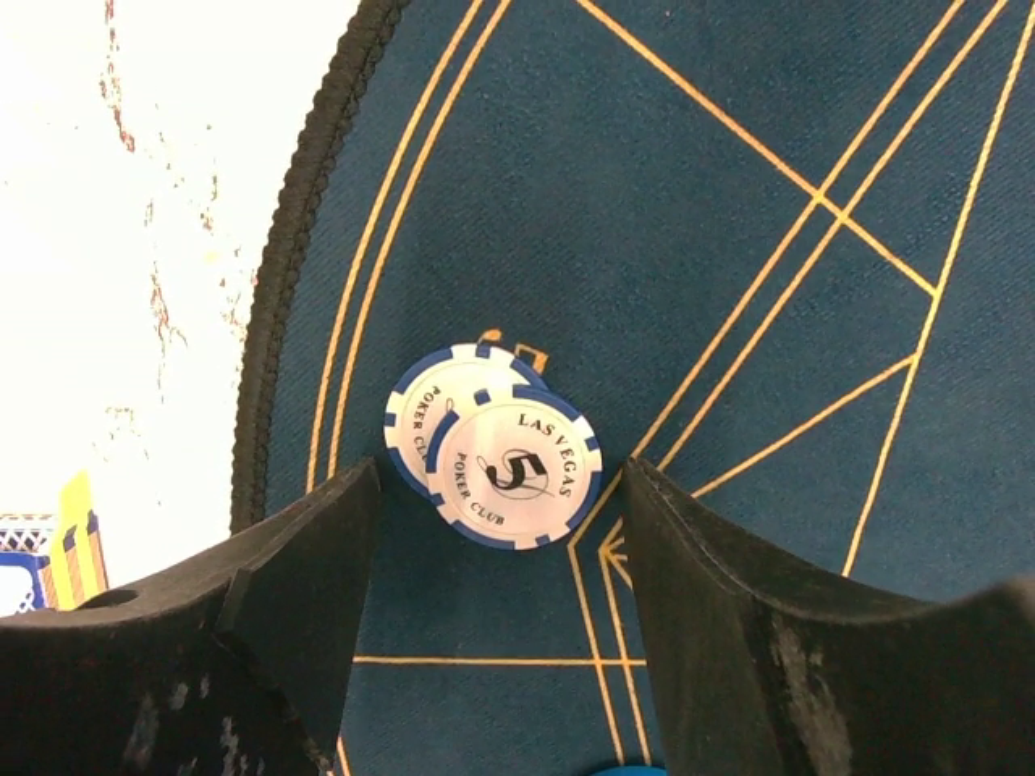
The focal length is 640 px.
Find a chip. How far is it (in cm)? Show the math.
Location: (515, 468)
Opposite edges: (427, 467), (600, 467)
Size in the image = 600 - 427 = 173 px
Real size ≈ 3.9 cm
Distance = focal length · real size / size in the image = 640 · 3.9 / 173 = 14.4 cm
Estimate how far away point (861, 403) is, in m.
0.145
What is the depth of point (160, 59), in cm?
13.4
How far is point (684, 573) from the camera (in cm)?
8.6
